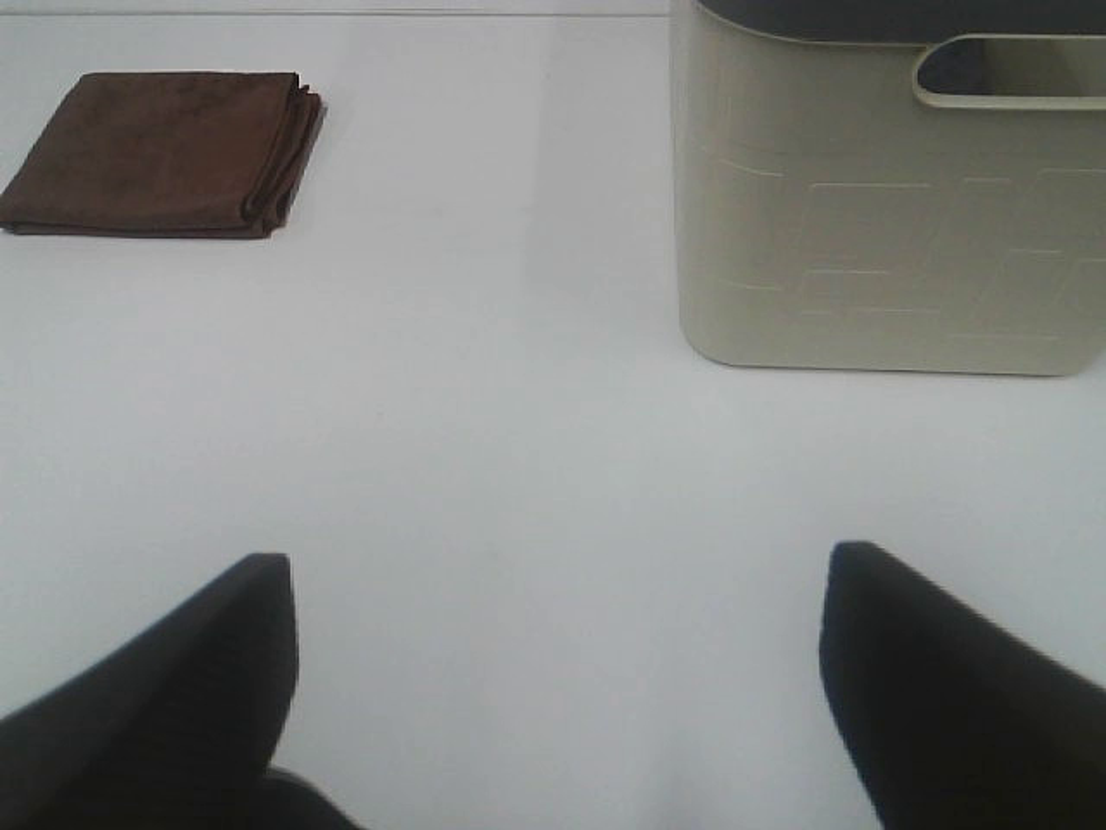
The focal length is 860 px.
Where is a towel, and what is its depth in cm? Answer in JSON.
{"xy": [144, 154], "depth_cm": 55.8}
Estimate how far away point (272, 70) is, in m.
0.653
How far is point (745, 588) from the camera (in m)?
0.383
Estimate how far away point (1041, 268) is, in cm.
38.5
